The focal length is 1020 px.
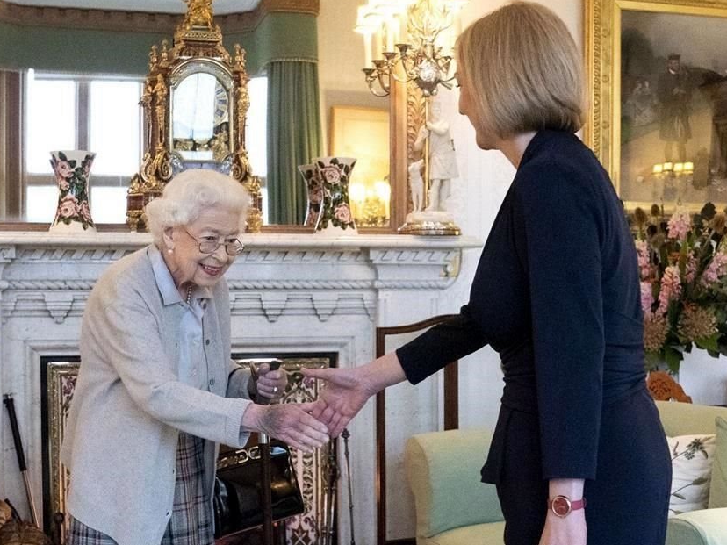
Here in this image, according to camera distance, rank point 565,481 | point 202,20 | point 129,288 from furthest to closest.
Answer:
point 202,20, point 129,288, point 565,481

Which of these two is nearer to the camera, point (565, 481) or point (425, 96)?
point (565, 481)

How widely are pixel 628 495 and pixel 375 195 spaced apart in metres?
2.96

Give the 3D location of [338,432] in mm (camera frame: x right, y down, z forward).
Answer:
(-56, 359, 2300)

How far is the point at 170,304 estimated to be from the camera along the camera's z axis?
7.78 feet

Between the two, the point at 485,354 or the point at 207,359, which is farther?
the point at 485,354

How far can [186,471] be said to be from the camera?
7.96 feet

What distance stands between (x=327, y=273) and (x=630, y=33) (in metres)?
1.83

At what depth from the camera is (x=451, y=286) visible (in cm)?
446

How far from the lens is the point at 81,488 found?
2272mm

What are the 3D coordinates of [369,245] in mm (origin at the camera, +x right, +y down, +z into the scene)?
(23, -110, 4152)

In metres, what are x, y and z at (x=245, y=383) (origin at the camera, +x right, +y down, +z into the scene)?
(-0.30, 0.28, 2.58)

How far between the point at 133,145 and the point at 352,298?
3.62 feet

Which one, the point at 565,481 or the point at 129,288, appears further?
the point at 129,288

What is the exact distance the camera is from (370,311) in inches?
171

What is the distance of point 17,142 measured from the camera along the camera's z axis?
406 centimetres

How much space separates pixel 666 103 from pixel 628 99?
21 cm

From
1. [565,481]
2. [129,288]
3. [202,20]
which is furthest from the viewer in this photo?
[202,20]

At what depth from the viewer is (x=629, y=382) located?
158 centimetres

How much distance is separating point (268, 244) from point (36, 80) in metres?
1.13

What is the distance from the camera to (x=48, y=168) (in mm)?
4073

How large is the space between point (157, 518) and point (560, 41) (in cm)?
135

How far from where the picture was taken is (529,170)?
154 cm
